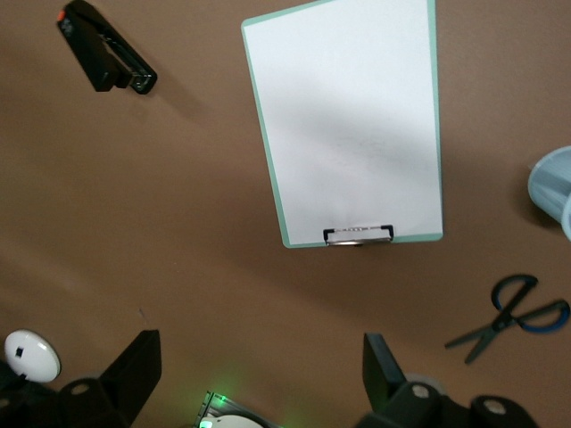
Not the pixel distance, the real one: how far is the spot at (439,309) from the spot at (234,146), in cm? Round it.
About 37 cm
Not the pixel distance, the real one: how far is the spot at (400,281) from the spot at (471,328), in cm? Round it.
About 12 cm
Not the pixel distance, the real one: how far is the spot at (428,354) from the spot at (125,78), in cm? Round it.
About 58 cm
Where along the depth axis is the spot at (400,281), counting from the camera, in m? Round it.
About 0.49 m
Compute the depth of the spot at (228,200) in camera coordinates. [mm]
About 518 mm
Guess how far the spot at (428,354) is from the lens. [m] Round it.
About 0.52 m
